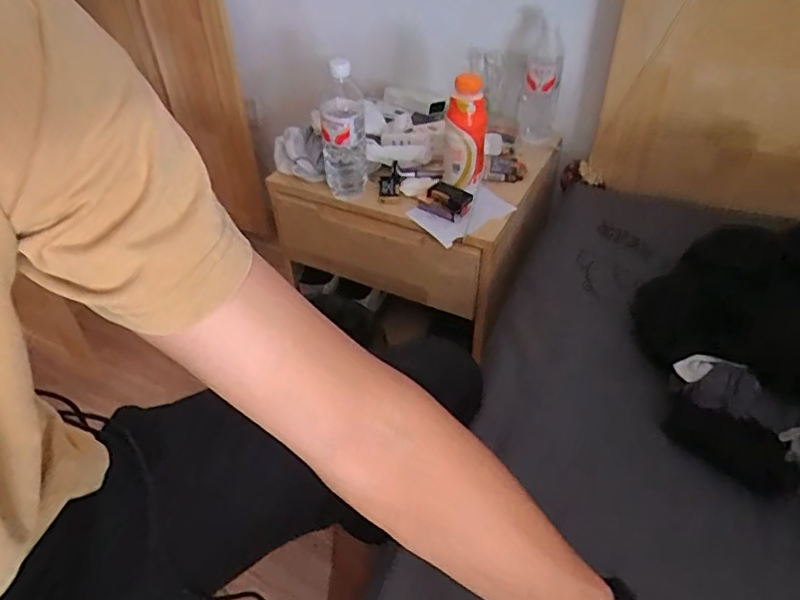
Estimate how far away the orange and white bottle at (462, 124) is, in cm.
91.3
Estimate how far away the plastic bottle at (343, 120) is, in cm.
91.9
